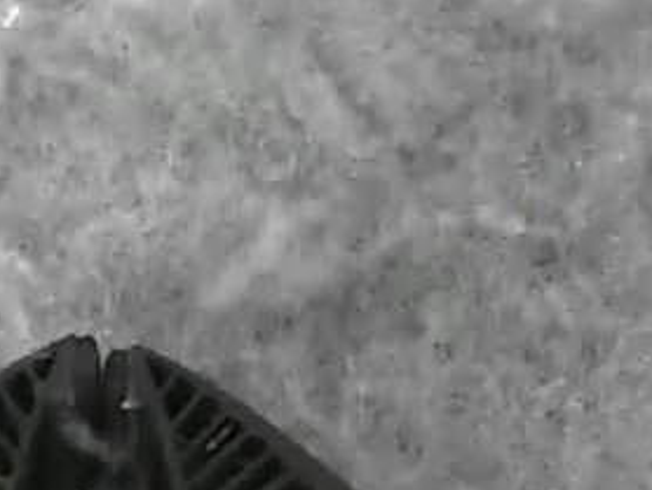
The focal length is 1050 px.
Operator: How far does the camera sit from the surface at <360, 385>?
Robot: Around 5.5 inches
Operator: What's the camera depth reading for the surface at <73, 31>?
Robot: Around 5.4 inches
Operator: What's the length of the vector from the surface at <200, 191> to the surface at <632, 165>?
Robot: Around 2.2 inches
Operator: What's the z-distance of the surface at <632, 165> from the camera?
Robot: Around 5.7 inches
Operator: Range to the surface at <134, 212>?
Robot: Around 5.4 inches
Operator: 8 inches: is the surface at <200, 191> farther than that from the camera?
Robot: Nope
Operator: Tell me the distance from the viewpoint to the surface at <231, 282>.
Robot: Around 5.4 inches
Operator: Report the depth value at the surface at <496, 73>.
Robot: Around 5.7 inches
